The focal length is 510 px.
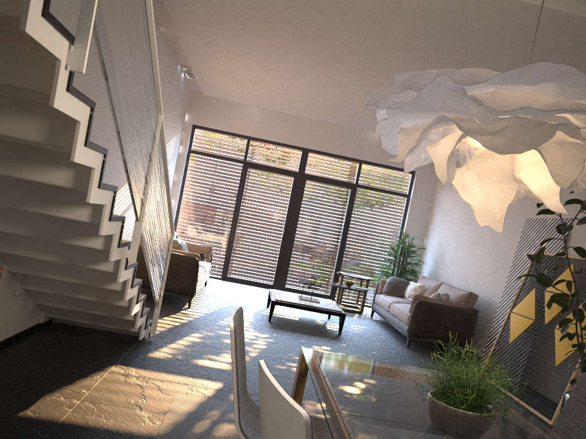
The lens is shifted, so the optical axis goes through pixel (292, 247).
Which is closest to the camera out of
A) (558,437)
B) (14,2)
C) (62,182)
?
(14,2)

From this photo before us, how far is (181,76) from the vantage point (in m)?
8.61

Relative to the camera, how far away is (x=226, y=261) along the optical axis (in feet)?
33.2

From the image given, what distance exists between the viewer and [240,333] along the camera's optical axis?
2.25 metres

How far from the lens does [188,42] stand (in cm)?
661

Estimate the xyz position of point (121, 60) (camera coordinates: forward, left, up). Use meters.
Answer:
(2.34, 0.80, 0.87)

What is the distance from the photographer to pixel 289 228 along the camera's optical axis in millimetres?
10181

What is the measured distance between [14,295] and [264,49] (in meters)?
4.12

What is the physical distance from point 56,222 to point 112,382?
48.5 inches

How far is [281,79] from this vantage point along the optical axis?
7.47m

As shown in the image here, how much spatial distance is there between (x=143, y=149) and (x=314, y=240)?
24.1 ft

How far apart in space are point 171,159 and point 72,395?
659cm

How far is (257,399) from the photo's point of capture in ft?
12.5

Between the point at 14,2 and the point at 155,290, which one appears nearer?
the point at 14,2

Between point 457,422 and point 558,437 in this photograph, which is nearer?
point 457,422

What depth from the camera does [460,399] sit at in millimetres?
1786

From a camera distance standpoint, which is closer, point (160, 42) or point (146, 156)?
point (146, 156)

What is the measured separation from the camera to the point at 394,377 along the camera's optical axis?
243cm

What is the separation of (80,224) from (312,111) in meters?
6.66

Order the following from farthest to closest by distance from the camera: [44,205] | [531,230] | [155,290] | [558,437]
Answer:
[531,230]
[155,290]
[44,205]
[558,437]

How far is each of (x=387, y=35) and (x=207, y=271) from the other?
4.55 meters

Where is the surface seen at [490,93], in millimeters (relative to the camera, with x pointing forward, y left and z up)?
(1561, -607, 475)

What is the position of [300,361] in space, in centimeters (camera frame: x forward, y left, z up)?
(261, -4, -59)
